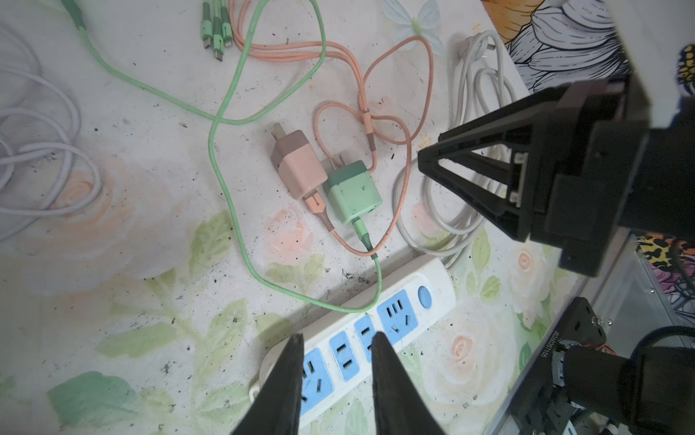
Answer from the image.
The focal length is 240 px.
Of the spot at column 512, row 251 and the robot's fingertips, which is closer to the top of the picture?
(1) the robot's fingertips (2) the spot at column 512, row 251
2
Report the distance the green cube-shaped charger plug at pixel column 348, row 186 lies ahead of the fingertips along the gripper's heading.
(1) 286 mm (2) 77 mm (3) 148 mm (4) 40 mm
3
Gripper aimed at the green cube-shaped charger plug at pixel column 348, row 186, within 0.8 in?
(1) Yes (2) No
1
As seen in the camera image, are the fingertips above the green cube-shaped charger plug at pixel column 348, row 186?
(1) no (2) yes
1
